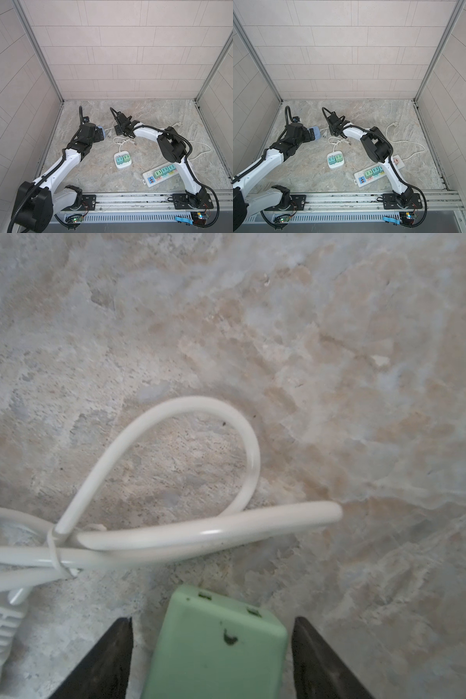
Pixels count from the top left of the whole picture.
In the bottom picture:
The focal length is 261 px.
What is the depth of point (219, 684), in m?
0.079
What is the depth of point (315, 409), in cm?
12.0
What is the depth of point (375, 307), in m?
0.128
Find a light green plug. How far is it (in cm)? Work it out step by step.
Pixel: (217, 645)
Opposite edges: (157, 639), (281, 676)
Span in the image = sqrt((281 - 157)^2 + (676 - 639)^2) = 129 px
Real span ≈ 3.9 cm
Distance from the camera = focal length * real span / span in the image = 261 * 3.9 / 129 = 7.9 cm
